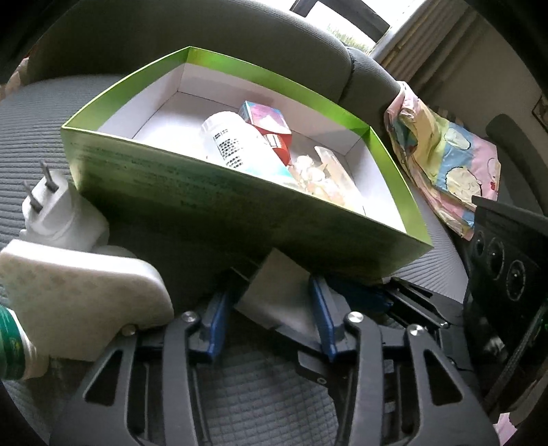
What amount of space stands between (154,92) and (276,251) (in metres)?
0.19

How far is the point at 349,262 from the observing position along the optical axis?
0.16 m

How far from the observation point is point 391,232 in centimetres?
12.5

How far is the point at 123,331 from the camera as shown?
59 millimetres

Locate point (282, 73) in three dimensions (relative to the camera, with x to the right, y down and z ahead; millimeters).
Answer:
(14, -304, 344)

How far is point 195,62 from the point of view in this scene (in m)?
0.19

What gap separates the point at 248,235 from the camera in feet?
0.42

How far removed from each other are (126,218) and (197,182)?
0.07 meters

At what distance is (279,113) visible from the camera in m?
0.21

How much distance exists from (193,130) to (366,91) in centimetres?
43.8

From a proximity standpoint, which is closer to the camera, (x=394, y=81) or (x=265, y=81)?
(x=265, y=81)

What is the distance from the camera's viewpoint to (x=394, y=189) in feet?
0.68

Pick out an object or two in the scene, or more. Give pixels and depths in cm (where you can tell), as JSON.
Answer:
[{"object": "armrest", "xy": [373, 75], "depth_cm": 38.3}, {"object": "dark grey backrest", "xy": [239, 37]}, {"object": "pastel cartoon-print cloth", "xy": [449, 161], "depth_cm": 52.5}, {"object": "grey quilted seat cushion", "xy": [27, 144]}]

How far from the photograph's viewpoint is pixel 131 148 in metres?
0.07

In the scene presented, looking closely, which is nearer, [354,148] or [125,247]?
[125,247]

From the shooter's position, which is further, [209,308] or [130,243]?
[130,243]

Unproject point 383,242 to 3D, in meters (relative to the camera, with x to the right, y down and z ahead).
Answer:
(0.077, 0.012, 0.135)

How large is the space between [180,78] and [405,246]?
0.31 meters
